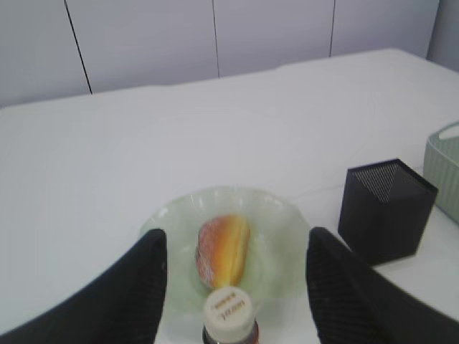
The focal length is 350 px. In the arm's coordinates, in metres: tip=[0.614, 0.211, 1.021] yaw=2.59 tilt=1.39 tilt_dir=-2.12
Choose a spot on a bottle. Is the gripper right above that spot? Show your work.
Bottle: pixel (230, 322)
Spot straight below the gripper: below the picture
Offset right in the picture ≈ -0.006 m
Offset up in the picture ≈ 0.046 m
Picture right, in the arm's axes = (cos(yaw), sin(yaw)) = (cos(2.59), sin(2.59)) = (-0.852, 0.524)
Picture up, in the arm's axes = (-sin(yaw), cos(yaw)) = (-0.524, -0.852)
Move = offset right * picture right + offset up * picture up = -0.006 * (-0.852, 0.524) + 0.046 * (-0.524, -0.852) = (-0.019, -0.042) m
Target = tip + move = (0.614, 0.211) + (-0.019, -0.042) = (0.595, 0.169) m
Distance to move = sqrt((-0.019)^2 + (-0.042)^2) = 0.046 m
Lined up (within 0.02 m)? 0.046 >= 0.02, so no
